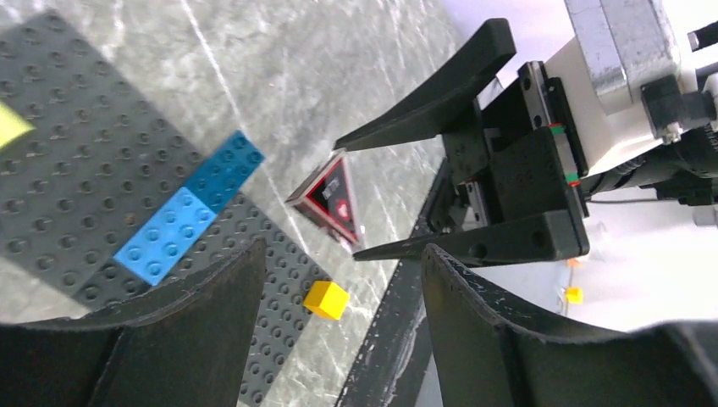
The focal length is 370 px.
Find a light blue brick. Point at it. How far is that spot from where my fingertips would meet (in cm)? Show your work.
Where the fingertips would meet: pixel (342, 248), depth: about 14.9 cm
Light blue brick: pixel (153, 250), depth: about 24.3 cm
Ahead = object depth - fingertip depth = 24.3 - 14.9 = 9.4 cm
Right of the fingertips: about -13.1 cm
Down from the fingertips: about 1.2 cm
Total distance = sqrt(ahead^2 + right^2 + down^2) = sqrt(9.4^2 + (-13.1)^2 + 1.2^2) = 16.2 cm
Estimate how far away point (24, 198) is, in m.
0.208
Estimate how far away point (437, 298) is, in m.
0.118
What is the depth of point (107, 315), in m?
0.074
